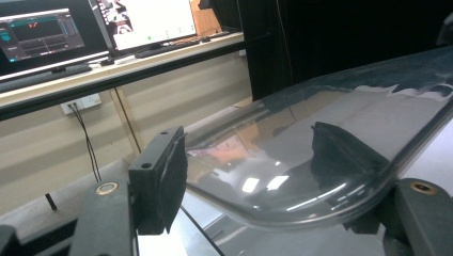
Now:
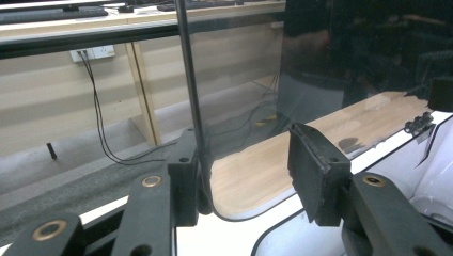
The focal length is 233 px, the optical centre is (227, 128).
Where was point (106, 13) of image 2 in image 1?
[90, 68]
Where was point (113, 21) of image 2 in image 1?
[96, 75]
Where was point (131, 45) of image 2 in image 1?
[115, 91]
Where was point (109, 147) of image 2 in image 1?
hidden
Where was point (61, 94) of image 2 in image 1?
[56, 145]
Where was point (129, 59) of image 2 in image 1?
[115, 104]
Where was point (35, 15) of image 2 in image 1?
[28, 80]
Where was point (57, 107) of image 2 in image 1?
[53, 157]
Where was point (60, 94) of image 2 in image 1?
[55, 145]
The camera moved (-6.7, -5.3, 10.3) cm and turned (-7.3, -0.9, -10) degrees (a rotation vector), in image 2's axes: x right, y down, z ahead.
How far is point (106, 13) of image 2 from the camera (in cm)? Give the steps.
In image 1: (90, 68)
Lens distortion: small
Corrected for the turn = (90, 68) rotated by (7.3, 0.9, 10) degrees = (104, 12)
Parallax in x = 104 - 106 = -2 px, too small to triangulate
Depth by eye ≈ 115.3 cm
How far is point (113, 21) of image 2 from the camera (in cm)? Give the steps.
In image 1: (96, 75)
Lens distortion: small
Corrected for the turn = (96, 75) rotated by (7.3, 0.9, 10) degrees = (109, 21)
Parallax in x = 109 - 113 = -4 px, too small to triangulate
Depth by eye ≈ 101.6 cm
